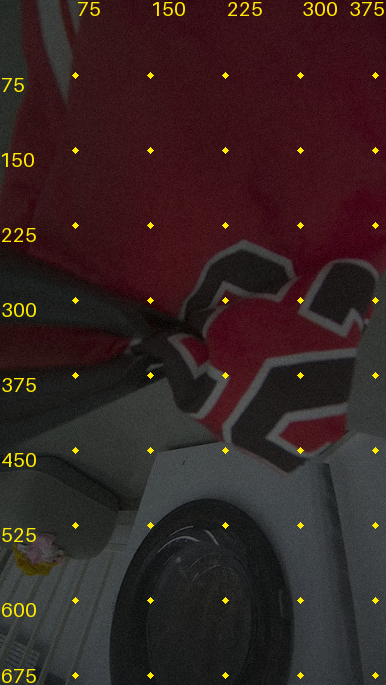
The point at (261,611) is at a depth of 51.1 cm.
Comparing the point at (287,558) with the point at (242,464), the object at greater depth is the point at (242,464).
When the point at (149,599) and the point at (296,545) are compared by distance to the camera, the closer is the point at (296,545).
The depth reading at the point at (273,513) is 61.8 cm.
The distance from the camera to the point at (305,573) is 51.2 cm.
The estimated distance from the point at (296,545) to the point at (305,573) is 5.0 cm.
